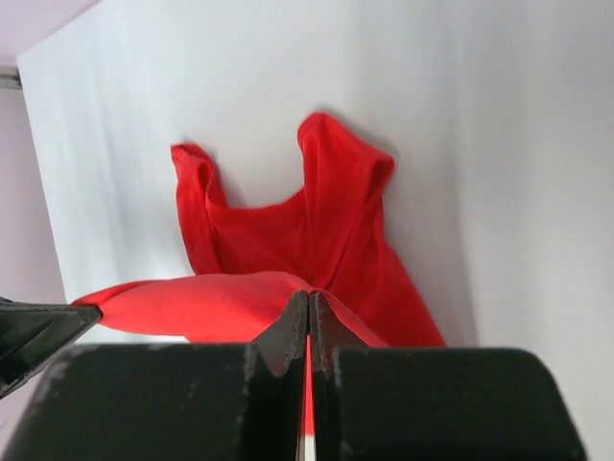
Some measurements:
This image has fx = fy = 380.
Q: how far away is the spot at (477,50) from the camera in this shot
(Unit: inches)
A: 9.3 in, roughly.
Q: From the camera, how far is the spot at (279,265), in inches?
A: That's 14.0 in.
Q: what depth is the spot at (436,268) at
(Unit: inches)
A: I'd estimate 11.2 in.
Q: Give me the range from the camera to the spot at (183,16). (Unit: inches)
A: Depth: 15.2 in.
